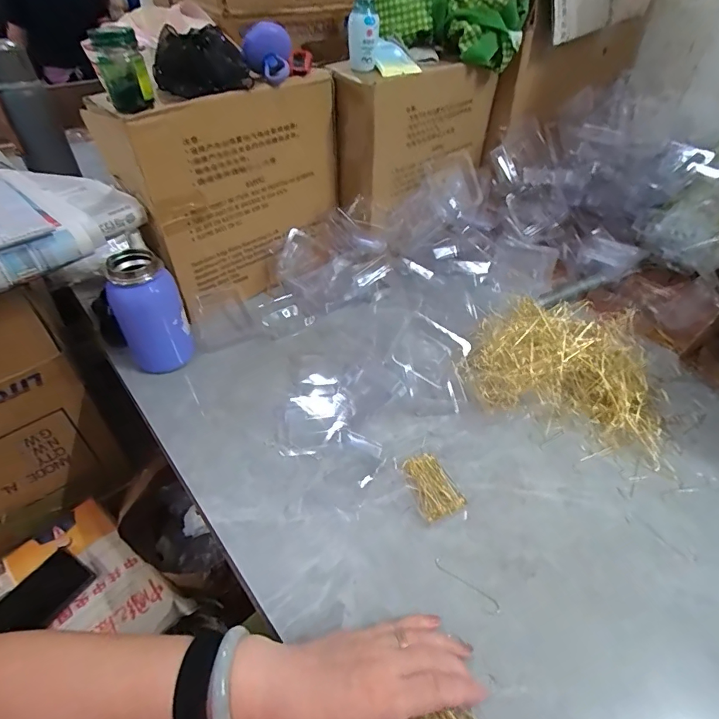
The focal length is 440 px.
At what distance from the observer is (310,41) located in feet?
2.379

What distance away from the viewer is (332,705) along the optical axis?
28.4cm

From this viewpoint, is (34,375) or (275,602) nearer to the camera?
(275,602)

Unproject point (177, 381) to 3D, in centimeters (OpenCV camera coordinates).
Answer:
(-23.1, 2.8, 55.9)

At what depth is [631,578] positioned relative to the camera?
0.391 metres

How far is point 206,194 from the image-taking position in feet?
1.812

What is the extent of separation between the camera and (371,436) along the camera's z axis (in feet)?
1.633

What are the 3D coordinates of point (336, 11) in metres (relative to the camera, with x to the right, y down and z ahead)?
(-0.038, -0.590, 0.746)

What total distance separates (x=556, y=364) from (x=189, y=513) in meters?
0.620

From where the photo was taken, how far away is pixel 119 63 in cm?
44.3

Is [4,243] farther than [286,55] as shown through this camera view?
No

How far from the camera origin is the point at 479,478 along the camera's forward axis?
46.4 cm

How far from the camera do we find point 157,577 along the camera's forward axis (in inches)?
25.50

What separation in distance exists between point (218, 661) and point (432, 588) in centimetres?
18.1

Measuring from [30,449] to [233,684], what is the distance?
21.49 inches

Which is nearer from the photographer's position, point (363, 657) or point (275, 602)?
point (363, 657)

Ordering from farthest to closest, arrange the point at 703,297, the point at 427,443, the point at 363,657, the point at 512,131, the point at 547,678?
the point at 512,131 > the point at 703,297 > the point at 427,443 > the point at 547,678 > the point at 363,657

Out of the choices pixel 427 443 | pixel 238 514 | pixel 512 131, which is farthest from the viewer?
pixel 512 131

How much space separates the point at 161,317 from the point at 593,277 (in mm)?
620

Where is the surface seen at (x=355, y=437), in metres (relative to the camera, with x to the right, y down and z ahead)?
(-0.004, 0.088, 0.494)

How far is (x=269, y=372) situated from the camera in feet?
1.886

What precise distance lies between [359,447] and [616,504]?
26.8cm

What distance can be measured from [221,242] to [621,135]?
2.110ft
